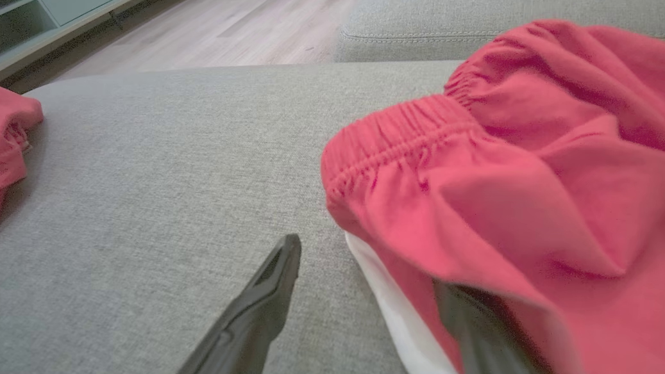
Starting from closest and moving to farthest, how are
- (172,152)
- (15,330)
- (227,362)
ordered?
(227,362), (15,330), (172,152)

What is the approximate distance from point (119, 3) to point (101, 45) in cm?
26.0

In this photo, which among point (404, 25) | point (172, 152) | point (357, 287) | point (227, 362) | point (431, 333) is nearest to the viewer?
point (227, 362)

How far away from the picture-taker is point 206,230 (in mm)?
147

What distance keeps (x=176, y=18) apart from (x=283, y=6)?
0.706m

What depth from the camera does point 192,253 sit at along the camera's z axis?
139 mm

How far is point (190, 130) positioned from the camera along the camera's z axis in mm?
223

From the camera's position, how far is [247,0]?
6.629 ft

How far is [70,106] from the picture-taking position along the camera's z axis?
316 mm

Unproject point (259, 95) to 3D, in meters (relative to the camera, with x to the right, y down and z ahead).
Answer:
(-0.054, -0.068, 0.249)

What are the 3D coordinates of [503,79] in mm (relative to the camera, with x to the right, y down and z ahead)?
(64, -40, 116)

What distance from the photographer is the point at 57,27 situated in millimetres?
1686

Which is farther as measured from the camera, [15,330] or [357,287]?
[15,330]

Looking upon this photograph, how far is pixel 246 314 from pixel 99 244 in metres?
0.123

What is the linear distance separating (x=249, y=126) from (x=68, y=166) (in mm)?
126

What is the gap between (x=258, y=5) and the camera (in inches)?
74.61

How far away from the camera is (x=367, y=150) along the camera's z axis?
0.093 meters

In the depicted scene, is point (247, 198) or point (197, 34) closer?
point (247, 198)

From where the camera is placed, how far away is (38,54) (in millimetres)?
1663

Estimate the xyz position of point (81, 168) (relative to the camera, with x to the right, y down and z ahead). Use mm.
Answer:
(-163, -12, 217)

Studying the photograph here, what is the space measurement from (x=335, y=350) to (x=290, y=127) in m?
0.138

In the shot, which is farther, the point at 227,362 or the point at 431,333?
the point at 431,333

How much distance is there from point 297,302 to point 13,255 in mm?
163
